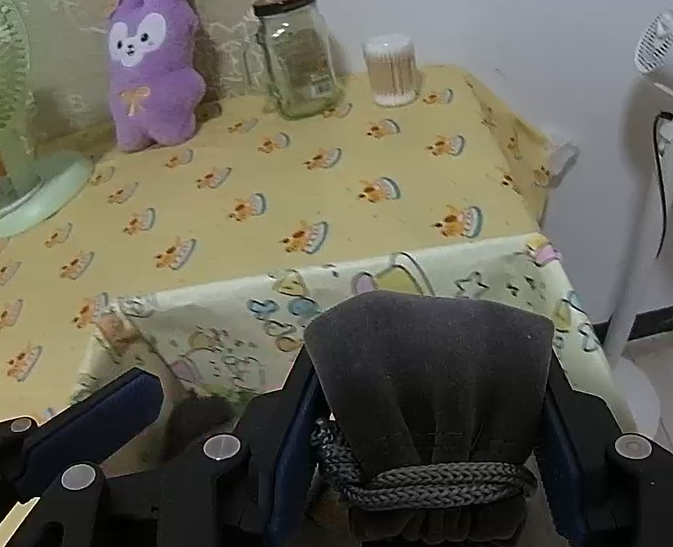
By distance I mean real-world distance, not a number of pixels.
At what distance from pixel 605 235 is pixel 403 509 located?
859 millimetres

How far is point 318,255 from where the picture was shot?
36.5 cm

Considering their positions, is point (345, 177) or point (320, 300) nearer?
point (320, 300)

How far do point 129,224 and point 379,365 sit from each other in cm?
43.0

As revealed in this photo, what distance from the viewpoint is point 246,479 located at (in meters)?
0.08

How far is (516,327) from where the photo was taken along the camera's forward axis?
0.10 metres

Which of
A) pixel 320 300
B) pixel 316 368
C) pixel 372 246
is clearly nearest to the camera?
pixel 316 368

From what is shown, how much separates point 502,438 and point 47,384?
35.1 cm

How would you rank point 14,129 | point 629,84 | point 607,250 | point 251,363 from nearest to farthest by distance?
point 251,363 < point 14,129 < point 629,84 < point 607,250

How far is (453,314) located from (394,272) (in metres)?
0.10

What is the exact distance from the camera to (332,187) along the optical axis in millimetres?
429

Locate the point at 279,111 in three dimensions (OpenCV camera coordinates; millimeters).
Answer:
(-72, -189, 565)

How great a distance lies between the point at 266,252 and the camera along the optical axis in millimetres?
381

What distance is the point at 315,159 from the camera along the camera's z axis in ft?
1.54

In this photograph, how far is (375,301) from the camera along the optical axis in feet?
0.34

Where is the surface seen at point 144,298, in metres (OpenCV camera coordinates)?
(-0.086, 0.012, 0.209)

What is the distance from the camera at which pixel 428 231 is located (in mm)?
359

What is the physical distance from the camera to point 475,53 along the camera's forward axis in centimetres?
59.6

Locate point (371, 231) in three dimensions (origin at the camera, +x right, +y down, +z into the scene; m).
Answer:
(0.026, -0.032, 0.373)

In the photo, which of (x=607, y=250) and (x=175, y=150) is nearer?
(x=175, y=150)

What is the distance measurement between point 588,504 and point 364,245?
11.87 inches

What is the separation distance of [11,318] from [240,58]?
1.436 feet

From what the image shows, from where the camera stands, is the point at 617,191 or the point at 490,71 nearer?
the point at 490,71
